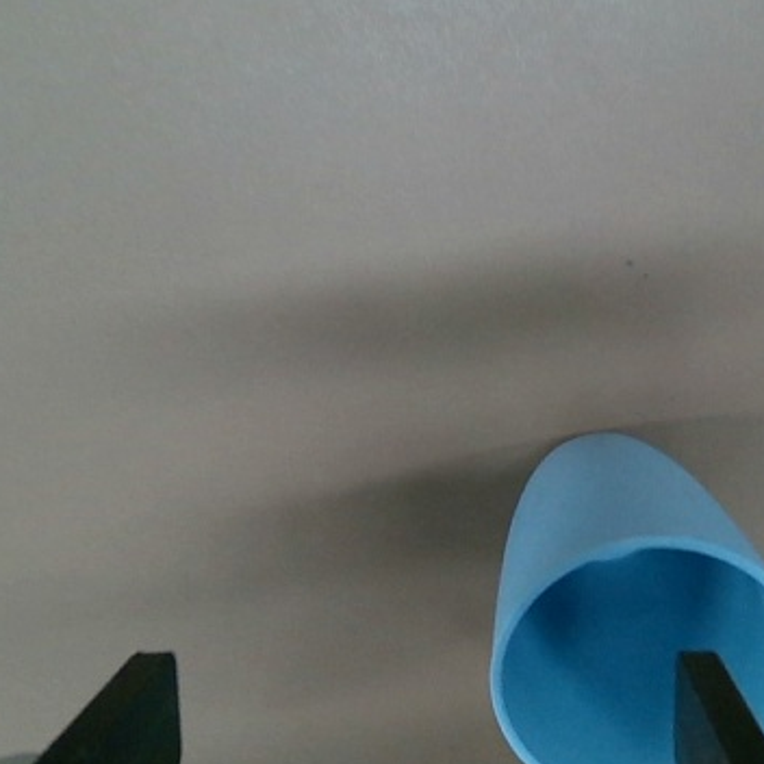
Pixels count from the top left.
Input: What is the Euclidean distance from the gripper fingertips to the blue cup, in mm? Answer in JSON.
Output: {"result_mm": 109}
